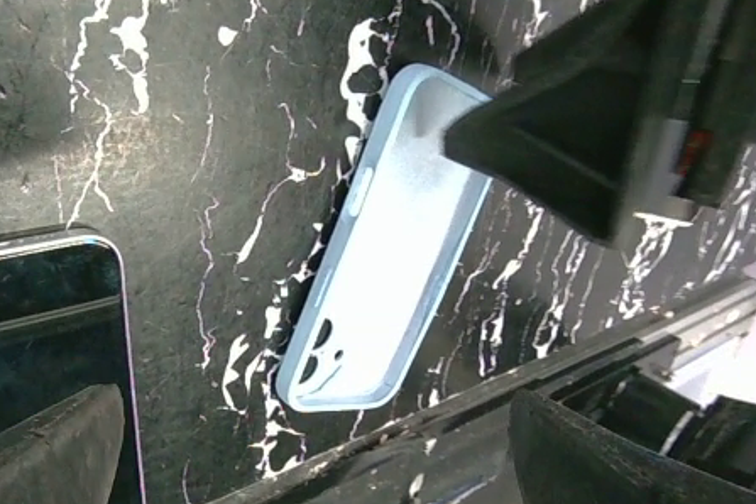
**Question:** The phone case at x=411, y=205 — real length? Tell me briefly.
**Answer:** About 15.8 centimetres, I think.

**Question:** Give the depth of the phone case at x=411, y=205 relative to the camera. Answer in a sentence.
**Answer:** The camera is 29.3 centimetres from the phone case at x=411, y=205.

